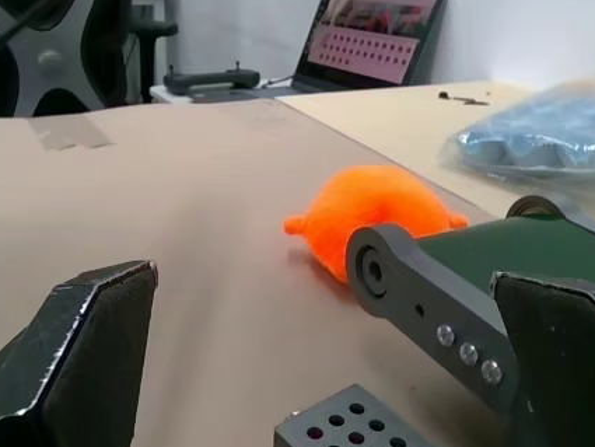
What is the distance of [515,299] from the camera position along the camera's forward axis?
0.316 ft

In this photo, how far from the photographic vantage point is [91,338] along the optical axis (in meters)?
0.068

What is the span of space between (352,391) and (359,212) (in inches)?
5.50

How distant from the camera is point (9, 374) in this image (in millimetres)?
60

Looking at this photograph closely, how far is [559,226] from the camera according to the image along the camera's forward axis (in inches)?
10.07

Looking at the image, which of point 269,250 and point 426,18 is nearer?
point 269,250

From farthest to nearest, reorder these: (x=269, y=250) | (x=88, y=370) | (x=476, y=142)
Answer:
(x=476, y=142), (x=269, y=250), (x=88, y=370)

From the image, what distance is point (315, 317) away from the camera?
29.6 cm

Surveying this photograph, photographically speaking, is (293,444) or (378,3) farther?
(378,3)

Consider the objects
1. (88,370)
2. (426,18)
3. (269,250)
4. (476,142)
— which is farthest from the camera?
(426,18)

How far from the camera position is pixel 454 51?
877 millimetres

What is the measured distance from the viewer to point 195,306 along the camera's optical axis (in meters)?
0.301

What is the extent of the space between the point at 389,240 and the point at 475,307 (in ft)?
0.149

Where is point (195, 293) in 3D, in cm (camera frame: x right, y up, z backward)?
(-5.8, -4.0, -31.2)

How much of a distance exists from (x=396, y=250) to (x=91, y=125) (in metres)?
0.447

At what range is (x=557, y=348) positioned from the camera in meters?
0.081

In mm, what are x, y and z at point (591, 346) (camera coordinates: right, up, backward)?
(39, -17, -73)

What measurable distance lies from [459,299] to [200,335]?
0.138 meters

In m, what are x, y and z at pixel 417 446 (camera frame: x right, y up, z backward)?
(0.042, -0.078, -0.189)

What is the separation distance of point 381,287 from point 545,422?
14.0 centimetres

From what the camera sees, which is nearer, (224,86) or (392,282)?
(392,282)

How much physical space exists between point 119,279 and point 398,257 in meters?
0.146

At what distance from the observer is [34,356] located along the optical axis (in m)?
0.062
